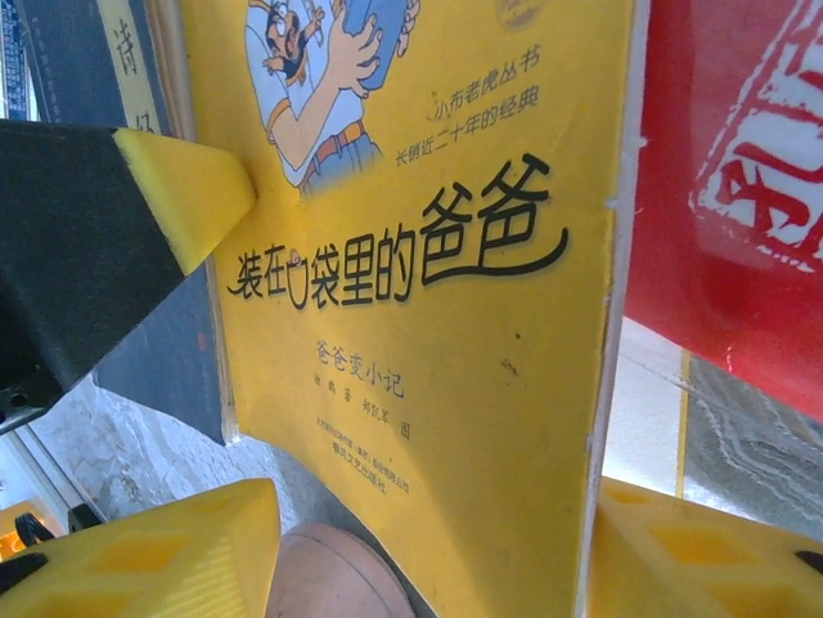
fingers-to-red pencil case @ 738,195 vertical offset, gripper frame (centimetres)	up 5.4
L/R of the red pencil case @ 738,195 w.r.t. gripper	right
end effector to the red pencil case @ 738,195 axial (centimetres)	1.2
